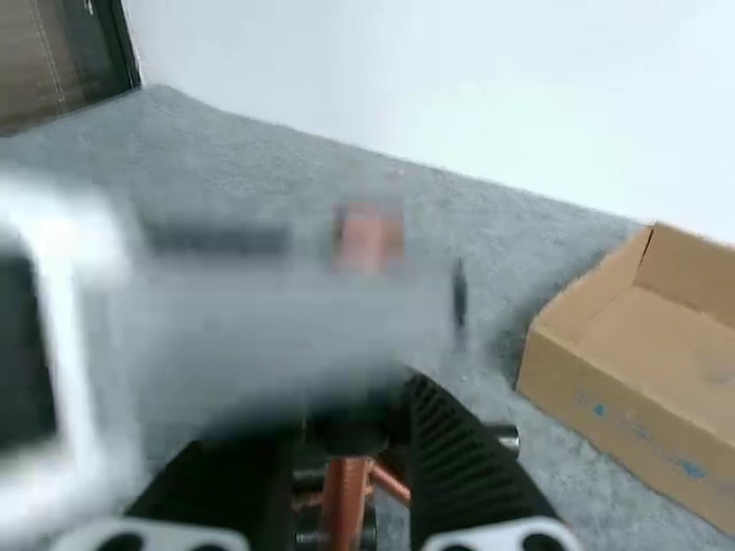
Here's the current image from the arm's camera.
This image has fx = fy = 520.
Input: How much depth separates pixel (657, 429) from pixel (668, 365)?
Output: Depth difference is 7.7 cm.
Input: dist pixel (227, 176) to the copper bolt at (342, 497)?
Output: Looks like 46.4 cm.
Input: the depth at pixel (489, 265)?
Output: That's 40.0 cm.
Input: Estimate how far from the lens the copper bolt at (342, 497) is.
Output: I'd estimate 11.8 cm.
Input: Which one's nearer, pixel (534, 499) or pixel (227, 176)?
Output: Looks like pixel (534, 499).
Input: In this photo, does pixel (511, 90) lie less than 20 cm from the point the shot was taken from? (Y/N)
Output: N
